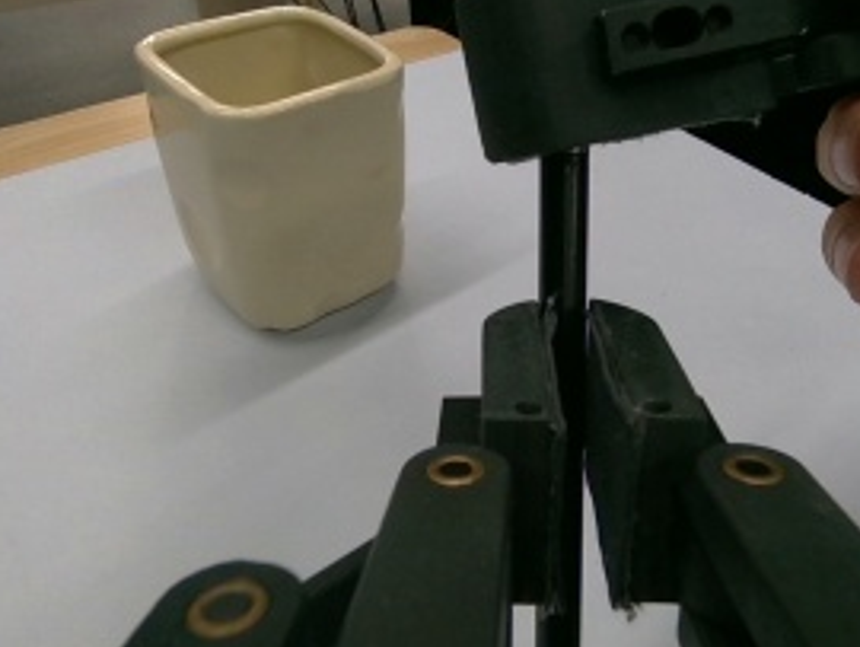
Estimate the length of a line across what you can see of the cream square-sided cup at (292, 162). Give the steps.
Real span ≈ 12.8 cm
Edge pixels: (257, 11), (328, 312)
Span in the image = √((328 - 257)² + (312 - 11)²) = 309 px
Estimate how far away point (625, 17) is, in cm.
8.8
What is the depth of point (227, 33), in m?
0.280
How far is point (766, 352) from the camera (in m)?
0.321
